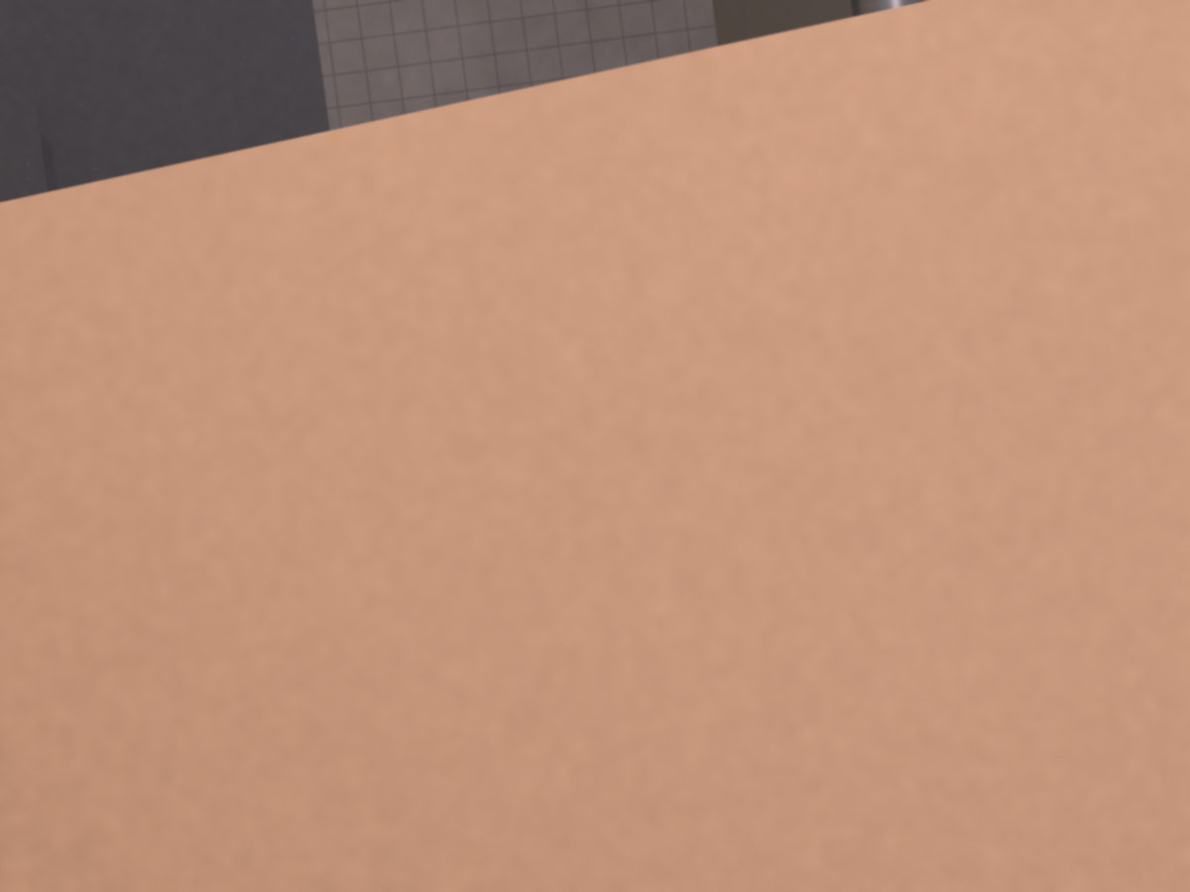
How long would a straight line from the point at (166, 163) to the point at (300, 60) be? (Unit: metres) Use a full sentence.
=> Taking depth into account, the point at (166, 163) and the point at (300, 60) are 0.15 meters apart.
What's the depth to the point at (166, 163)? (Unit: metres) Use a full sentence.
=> The point at (166, 163) has a depth from the camera of 1.55 meters.
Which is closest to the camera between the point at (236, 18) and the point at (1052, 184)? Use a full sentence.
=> Between the point at (236, 18) and the point at (1052, 184), the one that comes first in depth is the point at (1052, 184).
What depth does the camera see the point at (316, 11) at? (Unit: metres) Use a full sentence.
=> From the viewpoint of this photo, the point at (316, 11) is 3.85 meters away.
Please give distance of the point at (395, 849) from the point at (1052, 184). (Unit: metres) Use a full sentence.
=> The 3D distance between the point at (395, 849) and the point at (1052, 184) comes to 0.31 meters.
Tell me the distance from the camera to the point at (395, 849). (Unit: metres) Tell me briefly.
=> The point at (395, 849) sits 0.72 meters from the camera.
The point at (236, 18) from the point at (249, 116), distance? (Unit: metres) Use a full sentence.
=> The segment joining the point at (236, 18) and the point at (249, 116) has a length of 0.07 meters.
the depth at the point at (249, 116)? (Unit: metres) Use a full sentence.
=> The z-distance from the camera to the point at (249, 116) is 1.61 meters.
